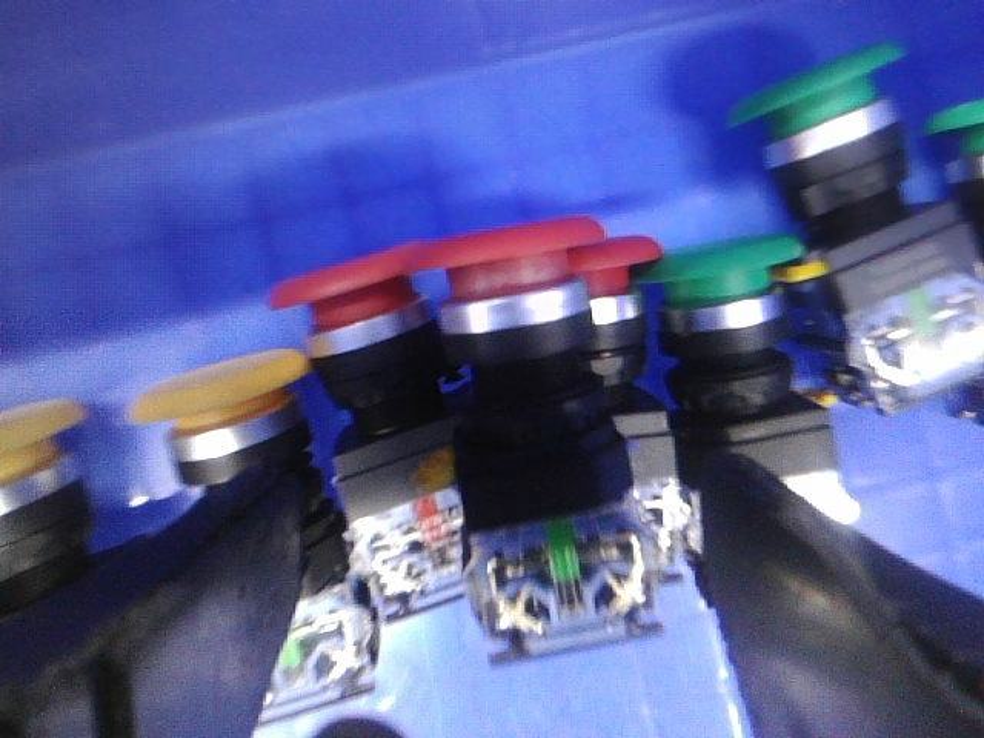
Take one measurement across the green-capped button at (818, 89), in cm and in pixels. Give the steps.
True span ≈ 1.1 cm
Opposite edges: (810, 69), (830, 119)
Span in pixels = √((830 - 810)² + (119 - 69)²) = 54 px
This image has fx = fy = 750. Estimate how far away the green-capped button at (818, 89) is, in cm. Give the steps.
Depth = focal length · true span / span in pixels = 750 · 1.1 / 54 = 15.3 cm
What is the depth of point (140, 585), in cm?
7.5
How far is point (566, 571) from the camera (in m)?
0.136
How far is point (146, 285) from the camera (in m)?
0.181
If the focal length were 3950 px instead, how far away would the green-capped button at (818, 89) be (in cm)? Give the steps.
Depth = focal length · true span / span in pixels = 3950 · 1.1 / 54 = 80.5 cm
